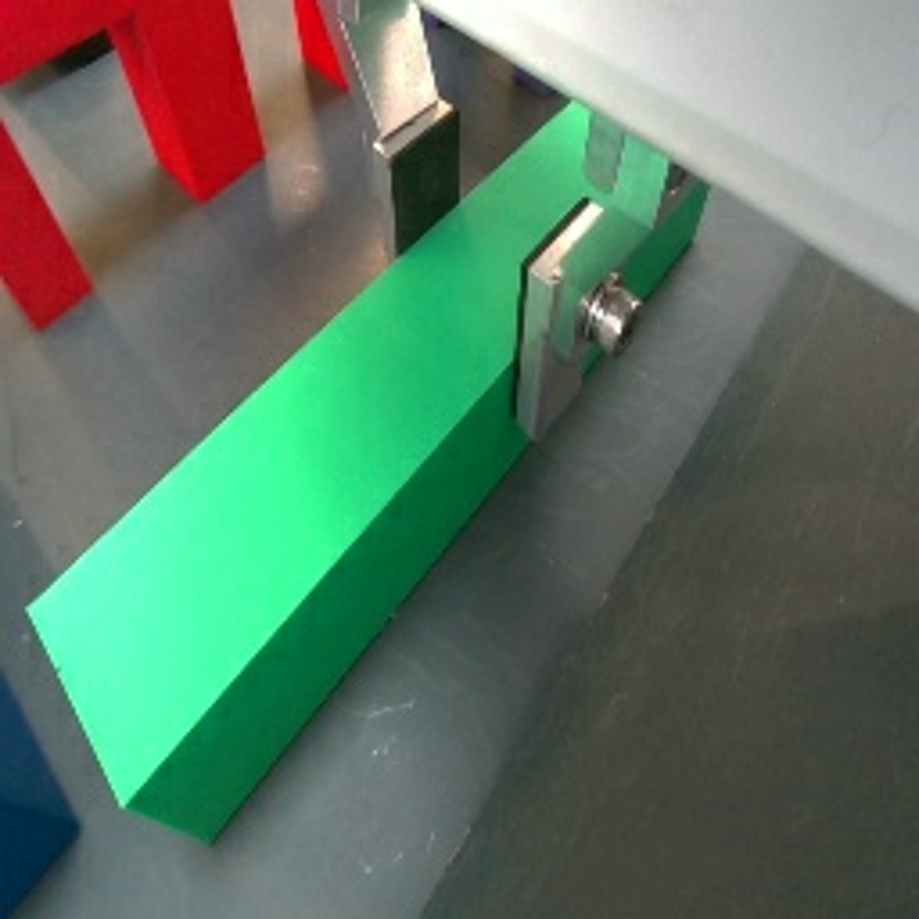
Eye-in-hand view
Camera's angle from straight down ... 33 degrees
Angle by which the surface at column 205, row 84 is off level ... 88 degrees
